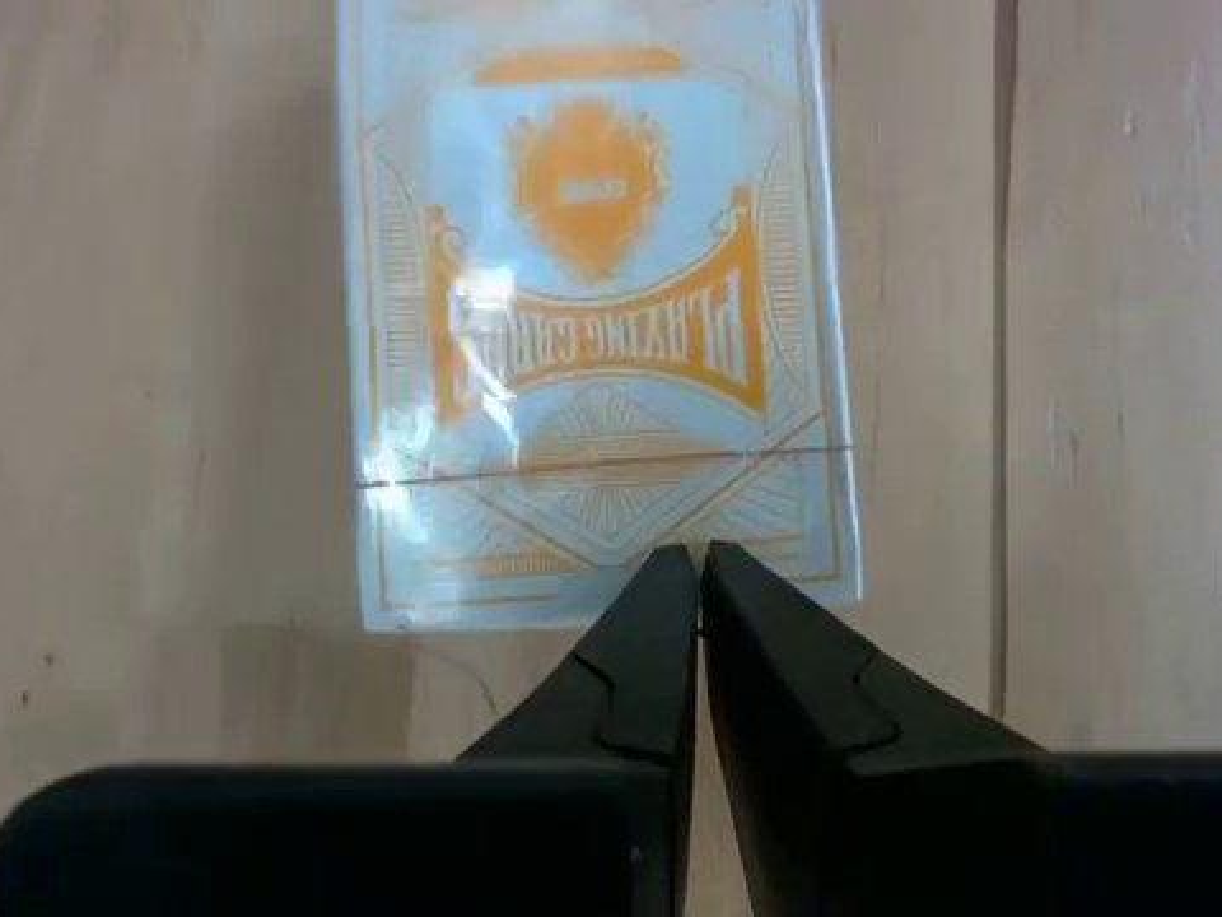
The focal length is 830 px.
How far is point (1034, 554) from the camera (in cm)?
12.7
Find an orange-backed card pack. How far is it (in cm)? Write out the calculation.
Position in the image: (602, 393)
Opposite edges: (348, 317), (837, 295)
Size in pixels = √((837 − 348)² + (317 − 295)²) = 489 px
Real size ≈ 6.6 cm
Distance = focal length × real size ÷ size in pixels = 830 × 6.6 ÷ 489 = 11.2 cm
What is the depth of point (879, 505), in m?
0.13
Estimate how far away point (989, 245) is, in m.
0.13
